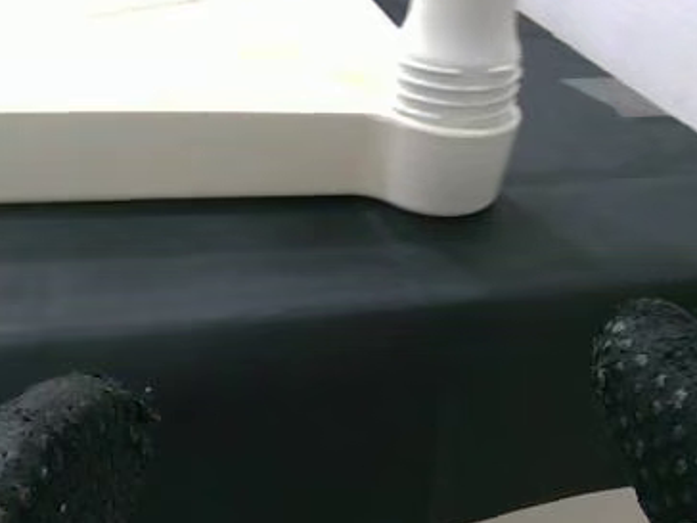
I'd like the distance from the camera to the surface at [613, 242]. Report lengths in mm. The surface at [613, 242] has a depth from the camera of 302mm.
Quick one: depth of the surface at [108, 4] (mm)? The surface at [108, 4] sits 480mm from the camera.
How much more distant than the surface at [87, 391] is the surface at [412, 278] (mm)? The depth of the surface at [412, 278] exceeds that of the surface at [87, 391] by 177mm.
Work out how far the surface at [328, 280] is from the camera's viewpoint. Report lengths in mm. The surface at [328, 280] appears at a camera distance of 254mm.
What's the distance to the surface at [370, 186] from the camera position (mm)? The z-distance from the camera to the surface at [370, 186] is 296mm.
